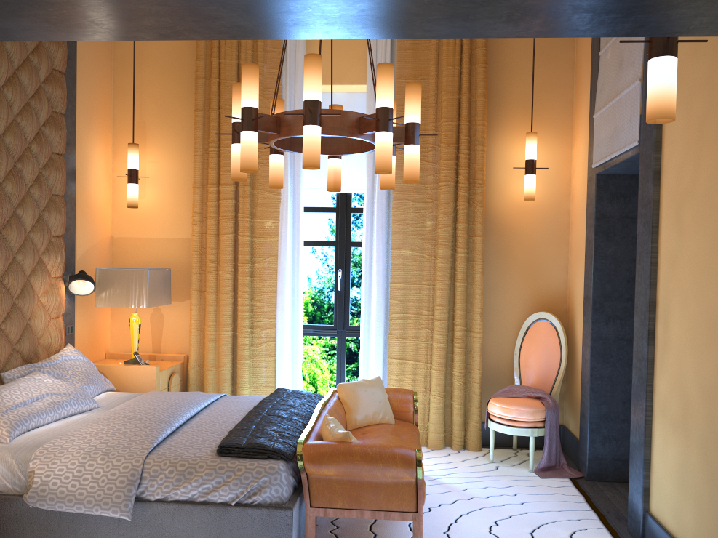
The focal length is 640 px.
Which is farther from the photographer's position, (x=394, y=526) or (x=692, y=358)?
(x=394, y=526)

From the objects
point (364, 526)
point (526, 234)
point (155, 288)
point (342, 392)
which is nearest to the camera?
point (364, 526)

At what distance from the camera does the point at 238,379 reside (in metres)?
5.32

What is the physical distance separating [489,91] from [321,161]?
153 cm

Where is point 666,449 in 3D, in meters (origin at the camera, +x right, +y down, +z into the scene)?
(1.56, 0.92, 3.25)

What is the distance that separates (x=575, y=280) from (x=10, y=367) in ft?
13.5

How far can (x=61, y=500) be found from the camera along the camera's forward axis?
2.99 metres

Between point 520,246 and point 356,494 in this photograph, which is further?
point 520,246

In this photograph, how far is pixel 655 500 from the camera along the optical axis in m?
3.38

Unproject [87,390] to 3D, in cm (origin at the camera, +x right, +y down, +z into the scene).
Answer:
(-182, 81, 429)

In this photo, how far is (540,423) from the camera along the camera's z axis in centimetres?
468

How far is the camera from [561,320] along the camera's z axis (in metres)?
5.33

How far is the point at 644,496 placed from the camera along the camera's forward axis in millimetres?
3458

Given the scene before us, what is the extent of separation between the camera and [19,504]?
3.10m

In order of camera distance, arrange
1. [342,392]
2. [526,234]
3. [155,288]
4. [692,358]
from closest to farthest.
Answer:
[692,358], [342,392], [155,288], [526,234]

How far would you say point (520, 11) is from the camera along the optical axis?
5.11 feet

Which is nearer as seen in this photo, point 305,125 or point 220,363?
point 305,125

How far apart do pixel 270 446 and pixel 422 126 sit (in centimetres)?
307

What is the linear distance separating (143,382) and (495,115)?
3526 millimetres

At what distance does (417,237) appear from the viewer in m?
5.27

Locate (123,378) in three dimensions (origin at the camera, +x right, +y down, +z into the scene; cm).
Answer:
(-180, 83, 489)

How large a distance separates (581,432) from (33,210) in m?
4.12

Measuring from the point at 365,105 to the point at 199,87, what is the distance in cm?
141
